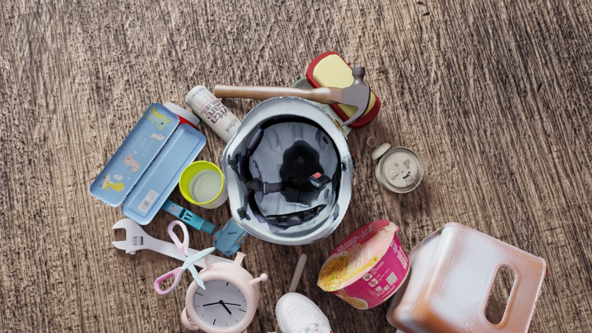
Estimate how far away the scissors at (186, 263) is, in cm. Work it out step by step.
Edges: (180, 220), (162, 294)
Real size parallel to the image plane ~ 14.3 cm
Size in pixels = sqrt((180 - 162)**2 + (294 - 220)**2) = 76 px
Focal length ~ 420 px
Depth = focal length * real size / size in pixels = 420 * 14.3 / 76 = 79.0 cm
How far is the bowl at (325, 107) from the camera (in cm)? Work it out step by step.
Edges: (296, 80), (350, 131)
Real size parallel to the image plane ~ 15.8 cm
Size in pixels = sqrt((350 - 296)**2 + (131 - 80)**2) = 74 px
Depth = focal length * real size / size in pixels = 420 * 15.8 / 74 = 89.7 cm
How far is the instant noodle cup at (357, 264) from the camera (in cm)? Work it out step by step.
Edges: (324, 291), (392, 222)
Real size parallel to the image plane ~ 18.0 cm
Size in pixels = sqrt((392 - 324)**2 + (291 - 222)**2) = 97 px
Depth = focal length * real size / size in pixels = 420 * 18.0 / 97 = 77.9 cm
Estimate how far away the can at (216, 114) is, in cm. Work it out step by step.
Edges: (190, 90), (234, 133)
Real size parallel to the image plane ~ 12.9 cm
Size in pixels = sqrt((234 - 190)**2 + (133 - 90)**2) = 62 px
Depth = focal length * real size / size in pixels = 420 * 12.9 / 62 = 87.4 cm
